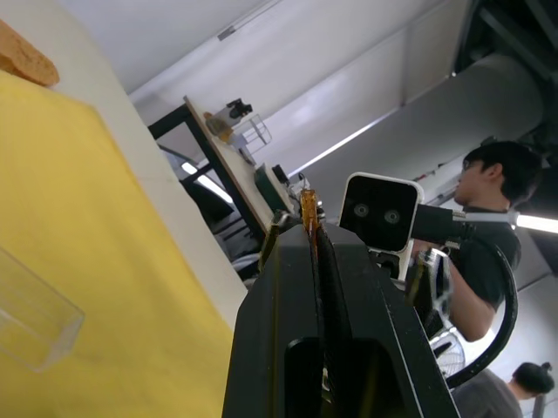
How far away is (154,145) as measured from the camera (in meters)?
0.65

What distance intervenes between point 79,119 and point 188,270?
236 mm

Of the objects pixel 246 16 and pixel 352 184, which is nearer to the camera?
pixel 352 184

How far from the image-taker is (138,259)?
363 mm

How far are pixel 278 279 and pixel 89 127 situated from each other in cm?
46.2

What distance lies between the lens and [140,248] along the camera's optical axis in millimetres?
382

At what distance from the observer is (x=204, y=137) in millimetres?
1173

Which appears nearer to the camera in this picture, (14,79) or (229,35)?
(14,79)

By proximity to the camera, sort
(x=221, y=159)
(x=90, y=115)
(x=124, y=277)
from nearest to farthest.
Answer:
(x=124, y=277) → (x=90, y=115) → (x=221, y=159)

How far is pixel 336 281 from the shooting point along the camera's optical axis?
70 millimetres

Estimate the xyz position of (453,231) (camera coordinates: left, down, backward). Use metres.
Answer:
(-0.101, 0.013, -0.197)

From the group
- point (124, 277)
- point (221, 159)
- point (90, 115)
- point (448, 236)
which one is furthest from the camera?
point (221, 159)

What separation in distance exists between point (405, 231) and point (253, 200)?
1.05 meters

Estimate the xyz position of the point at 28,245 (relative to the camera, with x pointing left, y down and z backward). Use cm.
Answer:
(17.8, 2.6, -24.0)

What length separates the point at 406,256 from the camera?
0.20 m

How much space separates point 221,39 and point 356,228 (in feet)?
4.23

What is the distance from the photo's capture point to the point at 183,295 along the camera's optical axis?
0.41 metres

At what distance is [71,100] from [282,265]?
47.9 cm

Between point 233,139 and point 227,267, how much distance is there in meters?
0.90

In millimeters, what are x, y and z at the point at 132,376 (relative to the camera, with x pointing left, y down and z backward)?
(111, 127, -257)

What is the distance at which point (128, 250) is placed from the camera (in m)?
0.36

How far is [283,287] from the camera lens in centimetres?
6.6
